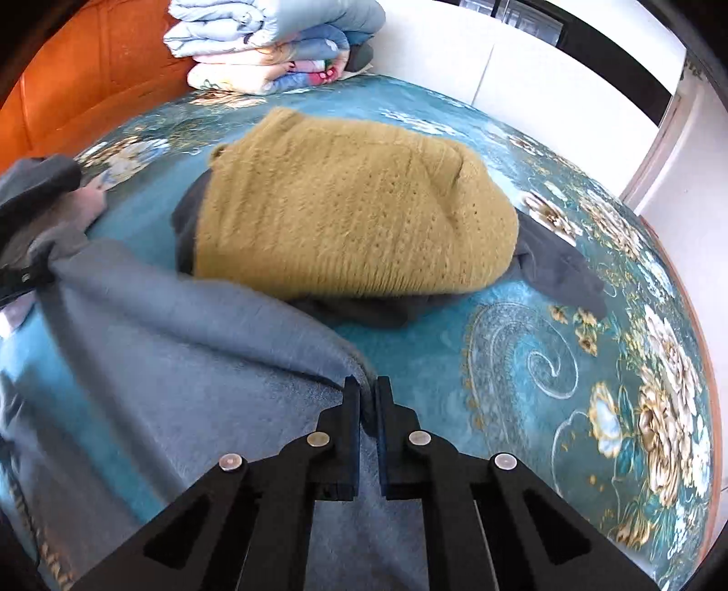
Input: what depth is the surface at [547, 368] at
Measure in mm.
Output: 227 mm or so.
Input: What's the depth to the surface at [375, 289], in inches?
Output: That's 7.9 in.
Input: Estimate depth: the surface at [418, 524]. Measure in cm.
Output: Approximately 12.7 cm.
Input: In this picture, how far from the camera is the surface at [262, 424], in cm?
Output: 15.3 cm, roughly.
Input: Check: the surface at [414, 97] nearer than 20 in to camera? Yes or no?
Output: no
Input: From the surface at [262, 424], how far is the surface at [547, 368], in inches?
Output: Somewhere around 10.0 in.
